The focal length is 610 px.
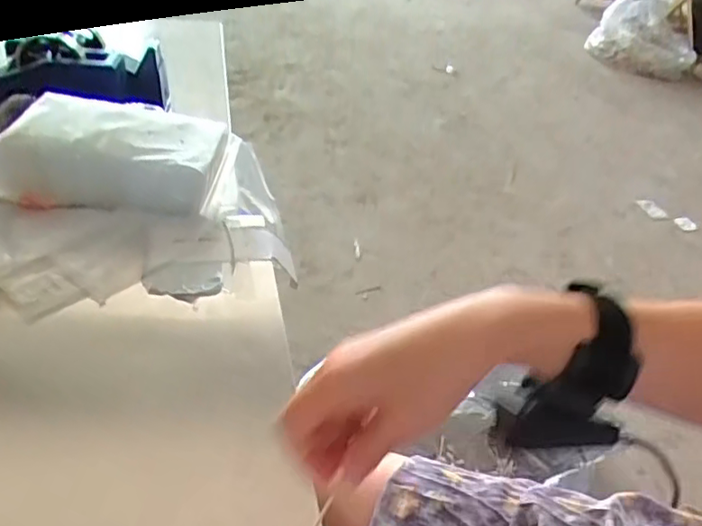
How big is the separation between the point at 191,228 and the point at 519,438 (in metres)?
0.423

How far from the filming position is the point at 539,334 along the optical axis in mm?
315

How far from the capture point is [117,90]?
828 mm

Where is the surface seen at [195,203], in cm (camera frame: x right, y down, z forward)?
(-16.8, -6.5, 66.4)

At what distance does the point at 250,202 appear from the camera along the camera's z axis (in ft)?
2.431

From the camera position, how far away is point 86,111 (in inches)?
27.20

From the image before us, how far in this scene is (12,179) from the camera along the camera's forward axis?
0.650 meters

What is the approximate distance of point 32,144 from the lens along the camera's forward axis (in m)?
0.620

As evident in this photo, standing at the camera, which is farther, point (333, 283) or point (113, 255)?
point (333, 283)

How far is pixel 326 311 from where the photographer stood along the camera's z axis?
1.336 metres

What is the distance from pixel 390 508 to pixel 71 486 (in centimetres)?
50.9

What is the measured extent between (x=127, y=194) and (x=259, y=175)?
15.9cm

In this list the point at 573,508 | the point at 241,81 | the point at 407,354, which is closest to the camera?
the point at 407,354

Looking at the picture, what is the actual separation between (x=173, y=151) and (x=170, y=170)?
25mm

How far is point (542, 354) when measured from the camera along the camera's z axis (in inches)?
12.58

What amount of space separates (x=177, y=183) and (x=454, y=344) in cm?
42.9

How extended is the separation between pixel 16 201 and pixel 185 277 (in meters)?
0.228

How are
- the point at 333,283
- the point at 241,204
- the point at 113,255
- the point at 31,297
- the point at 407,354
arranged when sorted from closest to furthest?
the point at 407,354 < the point at 31,297 < the point at 113,255 < the point at 241,204 < the point at 333,283

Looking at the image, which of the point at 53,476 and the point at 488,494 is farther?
the point at 53,476

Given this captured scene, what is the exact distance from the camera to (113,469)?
755 mm

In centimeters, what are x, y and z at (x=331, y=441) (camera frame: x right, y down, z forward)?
(-1.1, 10.3, 35.1)

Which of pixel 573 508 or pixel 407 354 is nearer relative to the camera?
pixel 407 354

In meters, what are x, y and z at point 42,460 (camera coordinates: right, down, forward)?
(-0.369, 0.237, 0.739)
